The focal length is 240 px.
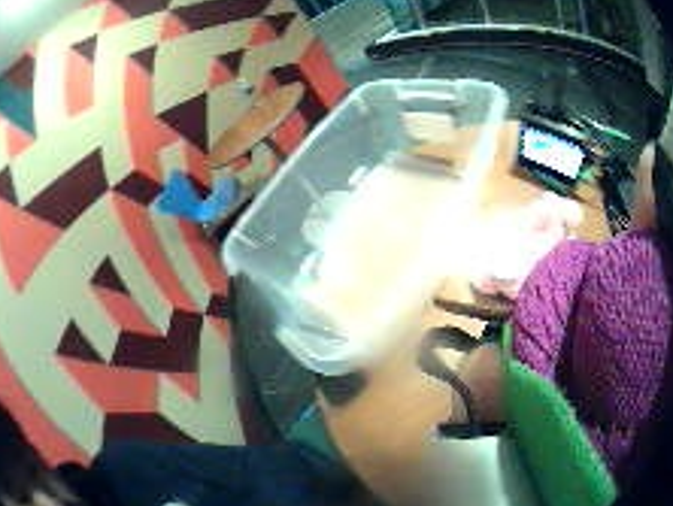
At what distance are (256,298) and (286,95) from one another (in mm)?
1333

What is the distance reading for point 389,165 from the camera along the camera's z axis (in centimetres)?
51.9

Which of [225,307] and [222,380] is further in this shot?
[225,307]

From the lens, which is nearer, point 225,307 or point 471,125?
point 471,125

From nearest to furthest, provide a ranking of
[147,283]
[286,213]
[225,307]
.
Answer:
[286,213] < [147,283] < [225,307]

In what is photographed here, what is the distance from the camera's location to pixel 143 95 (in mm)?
1302

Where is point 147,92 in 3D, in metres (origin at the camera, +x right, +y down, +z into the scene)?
(-1.576, -1.339, 1.308)

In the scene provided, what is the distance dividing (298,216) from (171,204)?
4.834 ft

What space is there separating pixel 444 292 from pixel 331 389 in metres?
0.24

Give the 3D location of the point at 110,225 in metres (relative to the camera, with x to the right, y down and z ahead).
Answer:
(-1.527, -0.159, 1.160)

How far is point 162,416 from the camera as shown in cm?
80.7

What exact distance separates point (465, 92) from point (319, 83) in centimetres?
241.7

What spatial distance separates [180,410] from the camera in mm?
928

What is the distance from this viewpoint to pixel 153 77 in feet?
4.20

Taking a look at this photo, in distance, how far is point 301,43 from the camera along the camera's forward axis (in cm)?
176.5

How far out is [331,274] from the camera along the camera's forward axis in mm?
453

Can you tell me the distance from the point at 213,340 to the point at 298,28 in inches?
114.51

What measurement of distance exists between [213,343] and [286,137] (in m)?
2.07

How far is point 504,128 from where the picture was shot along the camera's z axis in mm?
416

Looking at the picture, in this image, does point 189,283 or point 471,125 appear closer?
point 471,125

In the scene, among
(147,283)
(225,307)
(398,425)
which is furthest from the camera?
(225,307)

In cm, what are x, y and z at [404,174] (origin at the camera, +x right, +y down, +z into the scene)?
(15.1, -17.0, 48.8)

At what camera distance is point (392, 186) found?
0.49m
